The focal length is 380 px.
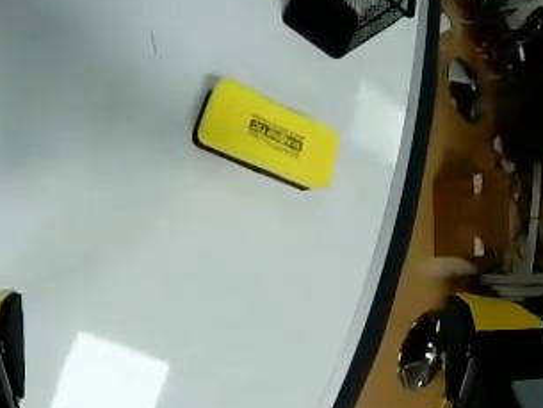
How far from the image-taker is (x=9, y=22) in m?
0.199

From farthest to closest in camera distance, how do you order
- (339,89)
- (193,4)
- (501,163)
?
(501,163) > (339,89) > (193,4)

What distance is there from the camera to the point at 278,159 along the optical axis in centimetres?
27.2

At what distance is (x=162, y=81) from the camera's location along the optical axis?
25.8cm

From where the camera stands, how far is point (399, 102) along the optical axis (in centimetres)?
38.5

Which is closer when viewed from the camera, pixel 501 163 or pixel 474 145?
pixel 474 145

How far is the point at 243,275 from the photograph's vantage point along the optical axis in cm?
28.1

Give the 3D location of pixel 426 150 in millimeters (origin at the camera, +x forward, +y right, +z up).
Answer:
(400, 177, 55)

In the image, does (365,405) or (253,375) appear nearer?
(253,375)

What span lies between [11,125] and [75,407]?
7.92 inches

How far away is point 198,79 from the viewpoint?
0.272m

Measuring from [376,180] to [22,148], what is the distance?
304mm

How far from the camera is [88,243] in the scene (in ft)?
0.744

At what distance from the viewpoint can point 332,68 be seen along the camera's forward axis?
340mm

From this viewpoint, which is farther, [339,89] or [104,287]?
[339,89]

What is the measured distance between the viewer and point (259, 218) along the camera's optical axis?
29.1 cm

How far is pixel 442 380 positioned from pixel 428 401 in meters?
0.132

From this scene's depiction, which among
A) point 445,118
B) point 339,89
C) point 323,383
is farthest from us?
point 445,118

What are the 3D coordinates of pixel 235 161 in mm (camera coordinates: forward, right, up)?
(283, -27, 32)

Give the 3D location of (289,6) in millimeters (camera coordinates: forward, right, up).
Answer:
(316, 20, 183)

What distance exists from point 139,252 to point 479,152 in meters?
2.070

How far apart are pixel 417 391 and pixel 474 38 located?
81.99 inches

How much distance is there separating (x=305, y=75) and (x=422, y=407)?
70.88 inches
